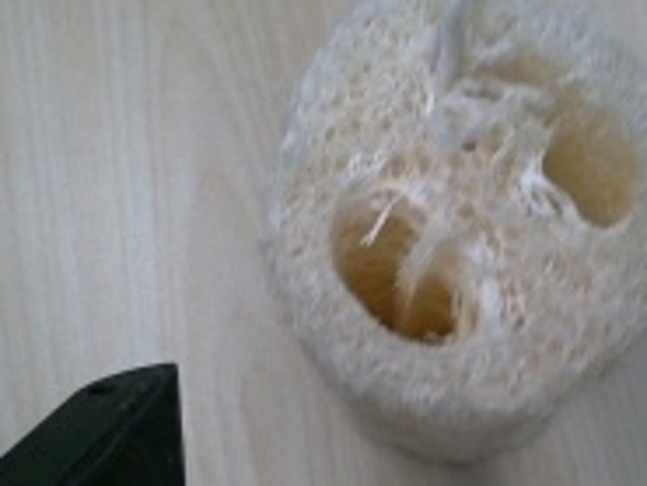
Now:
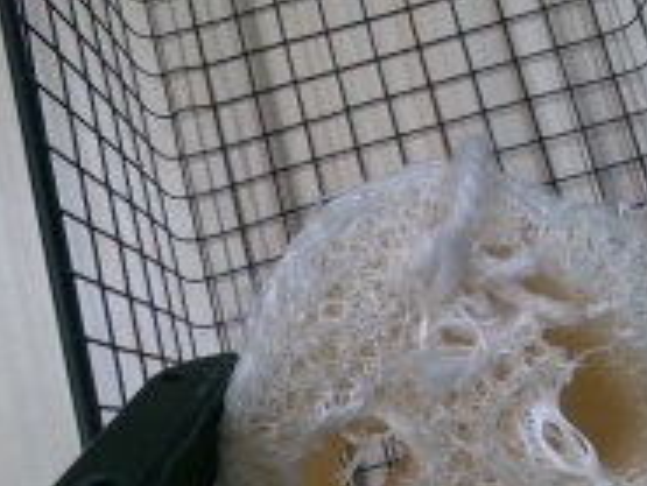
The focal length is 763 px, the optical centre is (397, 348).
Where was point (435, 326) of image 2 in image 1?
moved
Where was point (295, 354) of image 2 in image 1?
moved
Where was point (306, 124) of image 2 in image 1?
out of view
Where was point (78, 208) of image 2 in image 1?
out of view
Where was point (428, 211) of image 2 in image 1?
moved
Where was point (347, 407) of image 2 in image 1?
moved
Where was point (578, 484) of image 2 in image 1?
moved
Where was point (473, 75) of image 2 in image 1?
out of view
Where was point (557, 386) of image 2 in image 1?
moved
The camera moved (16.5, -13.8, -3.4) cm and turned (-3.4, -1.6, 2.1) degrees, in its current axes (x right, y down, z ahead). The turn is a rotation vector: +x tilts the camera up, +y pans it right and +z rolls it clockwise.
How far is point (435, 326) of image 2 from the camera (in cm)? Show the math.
Same point in image 1: it moved, so can't triangulate
Estimated depth ≈ 7.1 cm
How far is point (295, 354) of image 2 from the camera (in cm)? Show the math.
Same point in image 1: it moved, so can't triangulate
Estimated depth ≈ 7.0 cm
